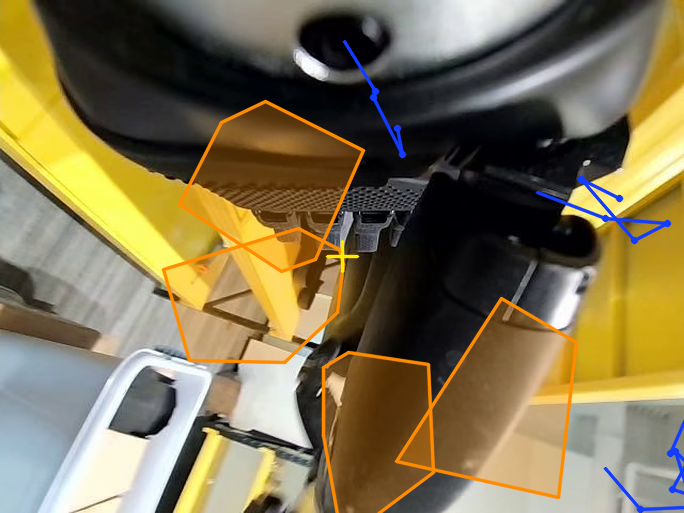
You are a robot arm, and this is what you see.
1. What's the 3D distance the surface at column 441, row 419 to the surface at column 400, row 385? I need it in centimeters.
1.2
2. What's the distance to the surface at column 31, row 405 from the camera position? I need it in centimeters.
53.4
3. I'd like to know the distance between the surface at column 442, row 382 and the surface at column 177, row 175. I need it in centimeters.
7.5
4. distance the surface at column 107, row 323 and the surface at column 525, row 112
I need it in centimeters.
140.5
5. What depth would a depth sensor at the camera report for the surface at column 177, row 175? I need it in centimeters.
7.1
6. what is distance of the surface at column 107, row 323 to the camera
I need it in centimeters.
111.4
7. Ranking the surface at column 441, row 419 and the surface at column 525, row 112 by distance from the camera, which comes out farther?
surface at column 441, row 419
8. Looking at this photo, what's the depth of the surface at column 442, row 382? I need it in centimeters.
7.3
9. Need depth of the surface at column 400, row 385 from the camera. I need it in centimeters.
7.8
